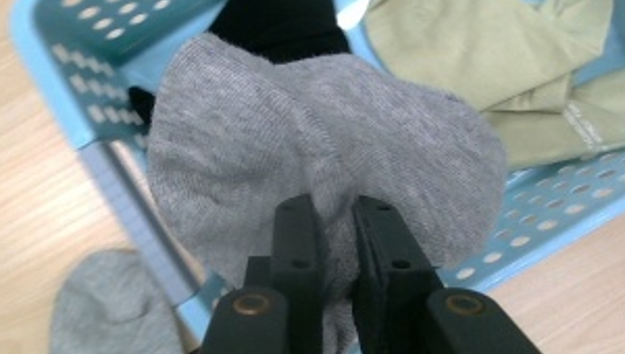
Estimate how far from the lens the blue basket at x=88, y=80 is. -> 8.3 inches
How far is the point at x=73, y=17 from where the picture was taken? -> 8.1 inches
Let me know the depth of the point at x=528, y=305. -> 11.5 inches
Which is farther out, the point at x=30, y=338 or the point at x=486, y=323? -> The point at x=30, y=338
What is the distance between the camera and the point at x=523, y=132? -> 10.4 inches
